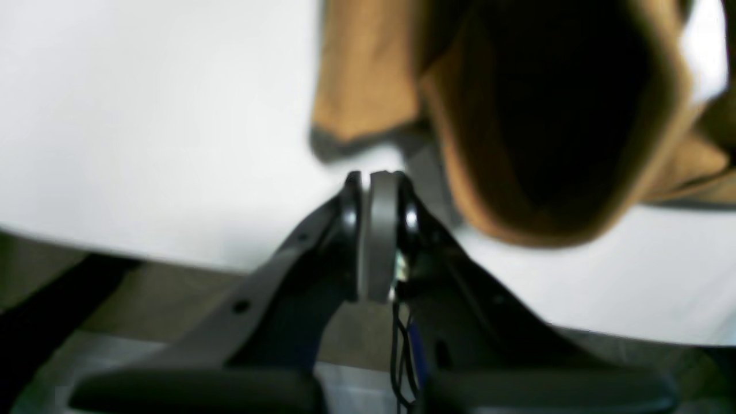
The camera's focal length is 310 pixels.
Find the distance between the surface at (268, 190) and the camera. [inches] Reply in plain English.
Looking through the camera, the surface at (268, 190) is about 5.4 in away.
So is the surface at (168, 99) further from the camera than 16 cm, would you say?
No
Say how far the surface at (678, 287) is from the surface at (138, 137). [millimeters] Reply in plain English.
Measured in 3D, the distance from the surface at (678, 287) to the surface at (138, 137) is 292 mm.
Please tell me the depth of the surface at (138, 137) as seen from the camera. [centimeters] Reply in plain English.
The distance from the camera to the surface at (138, 137) is 12.2 cm.
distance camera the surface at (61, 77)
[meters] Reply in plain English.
The camera is separated from the surface at (61, 77) by 0.110 m.
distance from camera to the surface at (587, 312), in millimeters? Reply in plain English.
The z-distance from the camera to the surface at (587, 312) is 188 mm.
